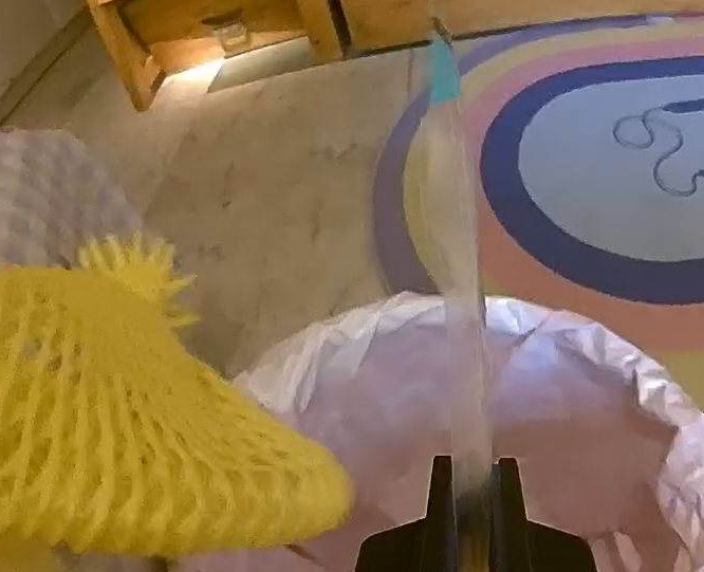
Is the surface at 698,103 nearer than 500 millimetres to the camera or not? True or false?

False.

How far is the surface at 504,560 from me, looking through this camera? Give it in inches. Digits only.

3.4

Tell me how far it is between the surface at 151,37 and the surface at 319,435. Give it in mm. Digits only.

1306

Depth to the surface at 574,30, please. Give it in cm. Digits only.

111.8

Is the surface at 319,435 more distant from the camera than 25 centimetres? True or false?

True.

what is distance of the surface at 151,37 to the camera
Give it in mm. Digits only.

1404

